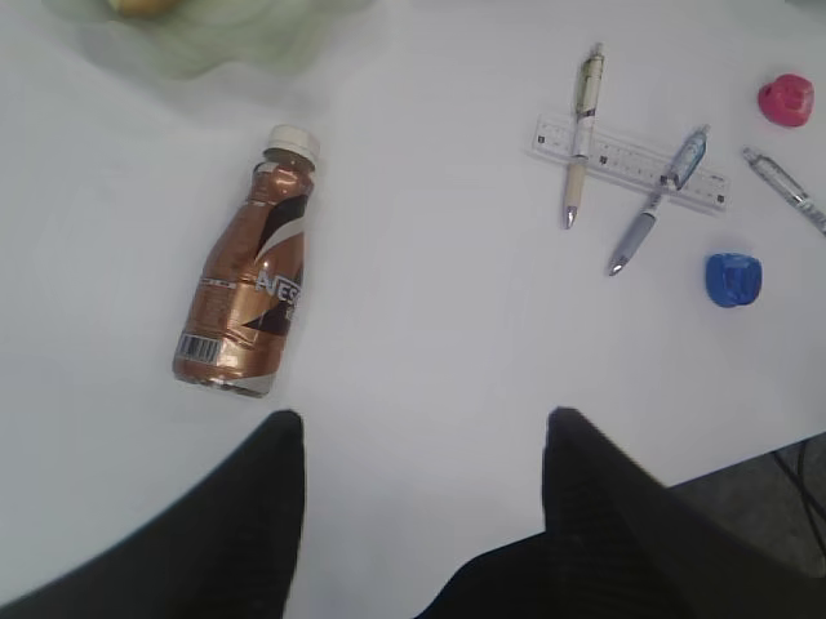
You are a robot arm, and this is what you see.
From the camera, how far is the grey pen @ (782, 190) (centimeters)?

Depth: 50.4 centimeters.

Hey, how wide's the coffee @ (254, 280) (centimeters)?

5.3 centimeters, roughly.

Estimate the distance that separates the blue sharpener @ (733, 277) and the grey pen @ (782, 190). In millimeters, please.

I'd say 96 millimeters.

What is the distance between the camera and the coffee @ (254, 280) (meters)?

0.356 meters from the camera.

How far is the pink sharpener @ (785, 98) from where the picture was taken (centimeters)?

Roughly 50.2 centimeters.

